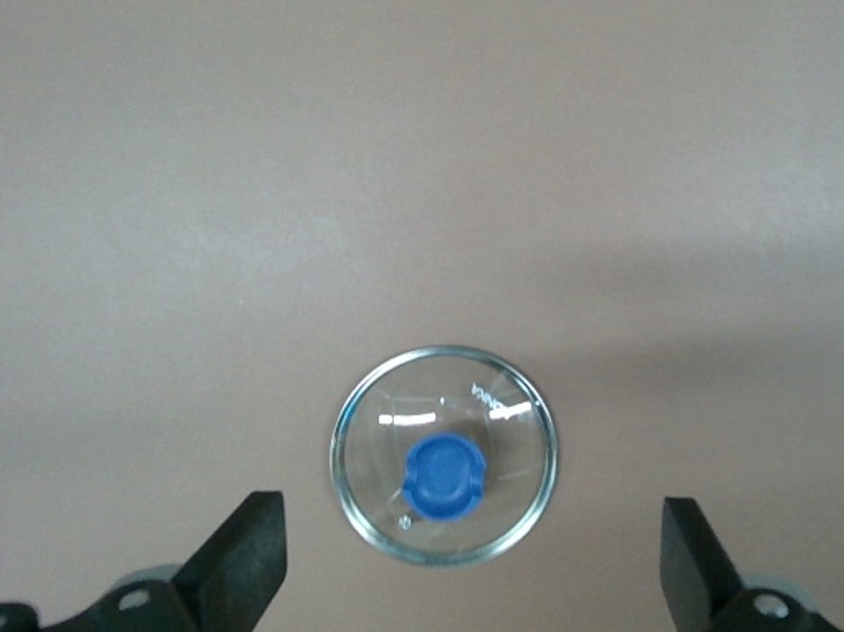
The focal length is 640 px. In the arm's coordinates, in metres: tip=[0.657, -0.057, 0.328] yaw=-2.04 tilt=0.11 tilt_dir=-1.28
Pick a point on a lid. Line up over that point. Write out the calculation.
Lid: pixel (445, 440)
Where the gripper would land: (468, 367)
Offset right in the image ≈ -0.017 m
Offset up in the image ≈ -0.046 m
Image right, in the arm's axes = (cos(yaw), sin(yaw)) = (cos(-2.04), sin(-2.04)) = (-0.452, -0.892)
Image up, in the arm's axes = (-sin(yaw), cos(yaw)) = (0.892, -0.452)
Move = offset right · image right + offset up · image up = -0.017 · (-0.452, -0.892) + (-0.046) · (0.892, -0.452) = (-0.033, 0.036) m
Target = tip + move = (0.657, -0.057) + (-0.033, 0.036) = (0.624, -0.021) m
Length of the move = √((-0.033)² + 0.036²) = 0.049 m
Lined up already (within 0.02 m)? 0.049 ≥ 0.02, so no
